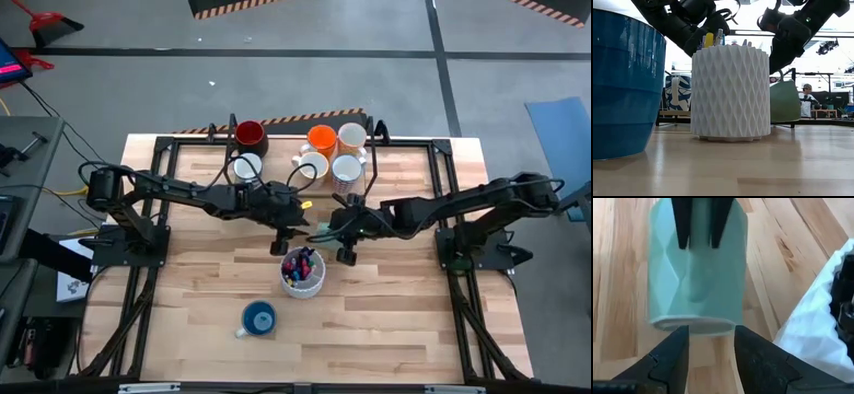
[request] Across and up/down, how far is the green mug at pixel (696,266) from where the TCP is pointing (centimeters)?
[reply] Left 0.9 centimeters, up 2.6 centimeters.
